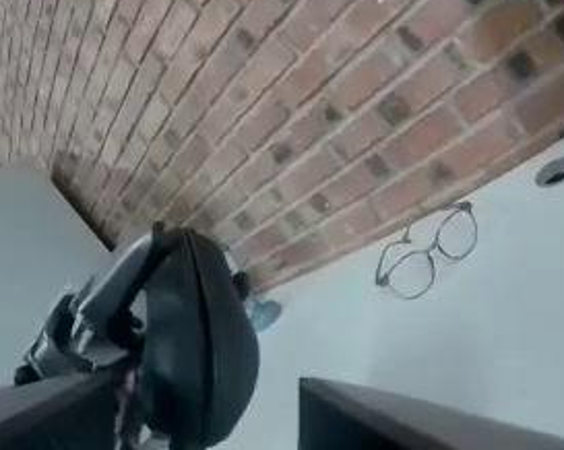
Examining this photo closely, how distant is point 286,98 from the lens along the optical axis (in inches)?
19.54

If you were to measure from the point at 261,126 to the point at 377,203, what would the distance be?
9.33 inches

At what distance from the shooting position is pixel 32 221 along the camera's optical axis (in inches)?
27.11

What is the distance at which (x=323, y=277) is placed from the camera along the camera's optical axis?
0.601 meters

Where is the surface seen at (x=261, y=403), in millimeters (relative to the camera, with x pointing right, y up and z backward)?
(-19, -238, -385)

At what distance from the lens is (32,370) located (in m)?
0.180

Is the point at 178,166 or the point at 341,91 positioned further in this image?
the point at 178,166

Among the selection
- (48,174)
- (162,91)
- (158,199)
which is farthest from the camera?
(48,174)

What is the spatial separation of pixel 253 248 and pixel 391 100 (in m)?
0.410

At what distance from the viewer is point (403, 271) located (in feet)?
1.427

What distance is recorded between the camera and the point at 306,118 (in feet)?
1.650

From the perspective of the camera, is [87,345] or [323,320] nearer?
[87,345]

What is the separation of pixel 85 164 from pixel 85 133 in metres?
0.107

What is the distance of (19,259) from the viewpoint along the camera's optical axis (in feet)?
2.057

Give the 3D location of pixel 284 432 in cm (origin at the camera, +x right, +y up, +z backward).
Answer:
(1.1, -23.0, -31.5)

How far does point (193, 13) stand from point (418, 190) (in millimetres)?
476

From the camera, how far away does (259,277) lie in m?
0.736

